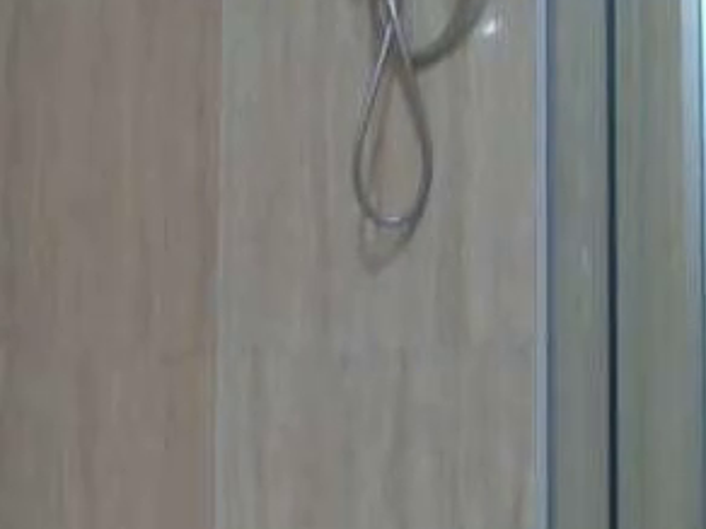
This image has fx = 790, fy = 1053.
1. Taking depth into account, what's the distance between the surface at 221,85 and the surface at 155,496?
0.58 meters.
2. Along the viewing direction, how far away is the surface at 334,76?
1.34 meters.
3. Let me know the depth of the surface at 221,300.
1.41 meters.
4. depth of the surface at 419,448
1.18 meters.
5. Let me check the distance from the surface at 279,18 to the surface at 221,300.
0.39 meters.
6. Please report the distance between the lens and the surface at 279,18.
1.42 meters.
7. Camera-wise, the surface at 155,496 or the surface at 221,85, which is closer?
The surface at 155,496.
